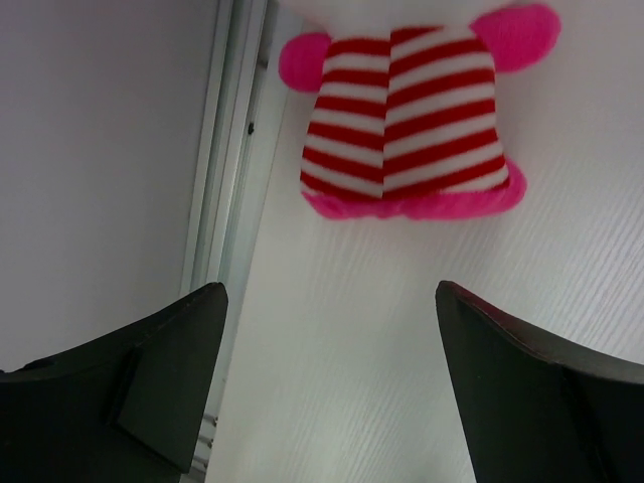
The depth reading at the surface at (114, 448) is 75 millimetres.
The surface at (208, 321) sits 129 millimetres from the camera.
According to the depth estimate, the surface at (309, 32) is 189 millimetres from the camera.
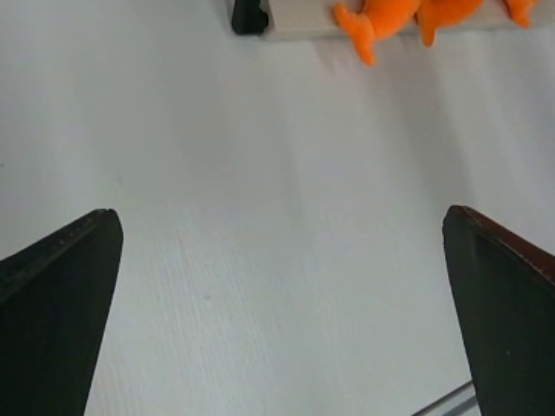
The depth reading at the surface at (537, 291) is 95 millimetres.
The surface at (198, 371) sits 476 millimetres from the camera.
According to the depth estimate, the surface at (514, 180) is 703 millimetres from the camera.
